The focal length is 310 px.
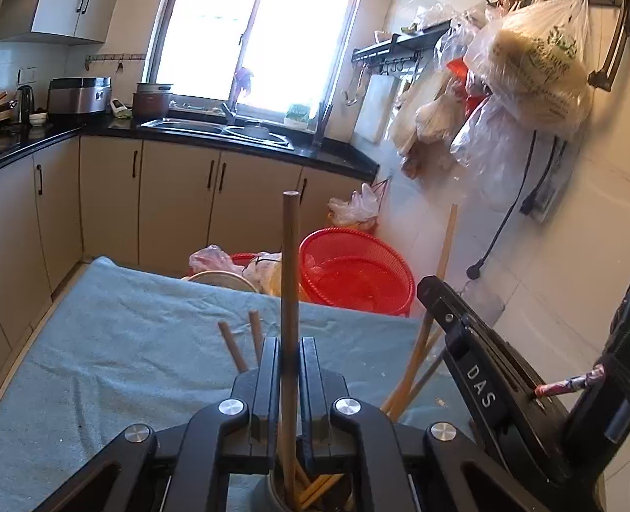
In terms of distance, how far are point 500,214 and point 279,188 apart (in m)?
0.966

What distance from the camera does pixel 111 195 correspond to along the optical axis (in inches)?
48.47

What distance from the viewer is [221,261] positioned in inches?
33.03

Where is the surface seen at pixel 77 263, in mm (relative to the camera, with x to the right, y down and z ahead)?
(-1297, 28, 1318)

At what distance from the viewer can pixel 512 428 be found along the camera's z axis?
0.078 m

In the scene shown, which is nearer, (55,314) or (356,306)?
(55,314)

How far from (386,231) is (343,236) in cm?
32.7

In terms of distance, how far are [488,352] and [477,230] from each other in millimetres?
710

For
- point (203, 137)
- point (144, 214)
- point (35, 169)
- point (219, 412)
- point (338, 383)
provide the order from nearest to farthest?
point (219, 412) → point (338, 383) → point (35, 169) → point (203, 137) → point (144, 214)

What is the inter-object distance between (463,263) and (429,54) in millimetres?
822

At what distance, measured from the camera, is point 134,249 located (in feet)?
4.589

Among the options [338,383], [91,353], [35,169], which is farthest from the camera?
[35,169]

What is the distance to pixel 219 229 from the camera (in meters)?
1.418

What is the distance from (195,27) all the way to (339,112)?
3.503ft

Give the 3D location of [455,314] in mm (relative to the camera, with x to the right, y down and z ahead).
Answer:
(74, 30, 147)

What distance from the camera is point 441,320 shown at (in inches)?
6.10

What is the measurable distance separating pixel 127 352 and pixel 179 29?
196.3 cm

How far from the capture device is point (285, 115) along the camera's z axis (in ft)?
5.691

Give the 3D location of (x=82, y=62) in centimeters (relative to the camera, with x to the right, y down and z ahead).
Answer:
(-142.9, -126.7, 122.1)

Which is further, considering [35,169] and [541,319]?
[35,169]

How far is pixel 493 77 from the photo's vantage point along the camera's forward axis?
0.439m

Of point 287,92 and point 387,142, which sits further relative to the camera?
point 287,92

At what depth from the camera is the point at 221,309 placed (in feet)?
1.470
